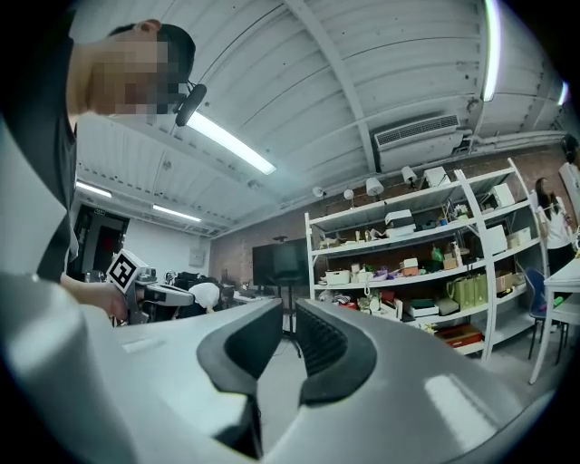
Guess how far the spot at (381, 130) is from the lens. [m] 1.368 m.
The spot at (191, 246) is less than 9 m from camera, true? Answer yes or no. Yes.
